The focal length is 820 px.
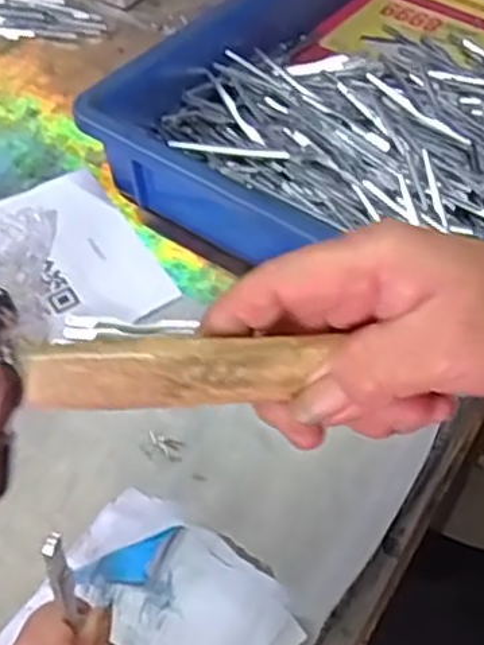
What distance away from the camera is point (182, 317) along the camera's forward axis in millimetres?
514

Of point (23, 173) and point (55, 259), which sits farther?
point (23, 173)

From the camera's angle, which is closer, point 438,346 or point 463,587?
point 438,346

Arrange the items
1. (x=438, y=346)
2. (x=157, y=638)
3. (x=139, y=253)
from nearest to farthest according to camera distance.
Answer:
(x=438, y=346) < (x=157, y=638) < (x=139, y=253)

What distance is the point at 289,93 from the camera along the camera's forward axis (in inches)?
23.72

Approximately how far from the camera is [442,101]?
60.3 cm

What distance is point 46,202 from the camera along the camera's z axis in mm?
575

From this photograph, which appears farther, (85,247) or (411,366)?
(85,247)

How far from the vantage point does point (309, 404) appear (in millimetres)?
254

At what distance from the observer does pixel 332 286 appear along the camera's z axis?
0.803 ft

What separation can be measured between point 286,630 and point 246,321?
171mm

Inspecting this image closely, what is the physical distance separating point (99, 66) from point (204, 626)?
0.485 m

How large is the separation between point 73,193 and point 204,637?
0.332 meters

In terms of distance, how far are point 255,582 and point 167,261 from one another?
24.5cm

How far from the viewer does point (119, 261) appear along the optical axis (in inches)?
21.36

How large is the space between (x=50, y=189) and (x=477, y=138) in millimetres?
305

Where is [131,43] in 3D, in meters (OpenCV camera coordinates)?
(-0.095, -0.241, 0.698)

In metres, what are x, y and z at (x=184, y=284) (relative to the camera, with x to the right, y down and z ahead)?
(-0.038, -0.025, 0.536)

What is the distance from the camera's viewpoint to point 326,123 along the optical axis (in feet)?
1.881

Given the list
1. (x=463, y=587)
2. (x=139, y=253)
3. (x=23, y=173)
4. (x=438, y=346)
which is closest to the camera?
(x=438, y=346)

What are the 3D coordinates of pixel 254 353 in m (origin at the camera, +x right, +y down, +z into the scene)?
(0.004, 0.009, 0.252)

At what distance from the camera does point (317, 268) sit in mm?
245

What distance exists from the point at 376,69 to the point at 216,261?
8.43 inches
